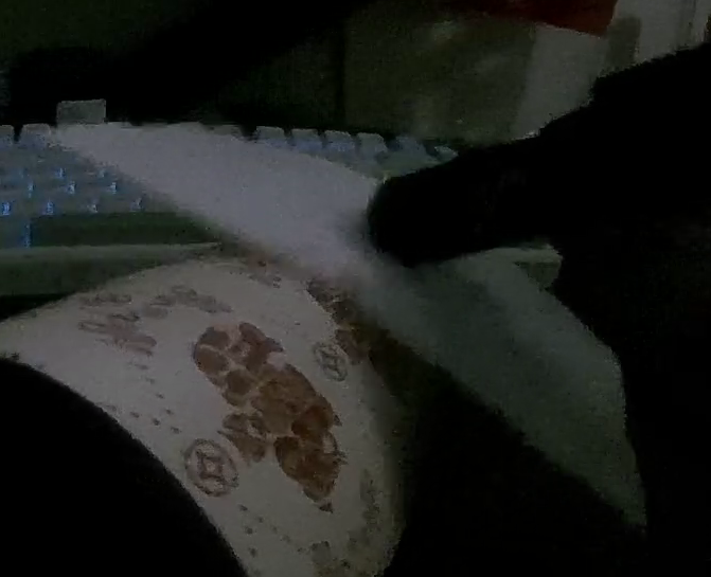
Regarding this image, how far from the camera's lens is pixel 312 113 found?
23.07 inches

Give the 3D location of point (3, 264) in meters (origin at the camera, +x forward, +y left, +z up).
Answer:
(0.262, 0.127, 0.012)

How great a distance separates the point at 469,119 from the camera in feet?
2.140

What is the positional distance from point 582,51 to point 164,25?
0.360 m

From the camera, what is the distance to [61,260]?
0.269m

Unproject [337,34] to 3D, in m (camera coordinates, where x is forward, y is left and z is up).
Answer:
(0.566, 0.016, 0.191)

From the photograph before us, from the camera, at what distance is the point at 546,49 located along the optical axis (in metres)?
0.643

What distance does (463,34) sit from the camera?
611 mm

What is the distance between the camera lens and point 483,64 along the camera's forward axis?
630mm

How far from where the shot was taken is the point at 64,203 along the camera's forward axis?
0.296 metres

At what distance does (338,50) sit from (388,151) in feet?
0.626

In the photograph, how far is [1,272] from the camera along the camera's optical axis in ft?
0.859

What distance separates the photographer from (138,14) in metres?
0.509

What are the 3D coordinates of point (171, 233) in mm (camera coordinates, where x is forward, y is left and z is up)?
(296, 71, 22)
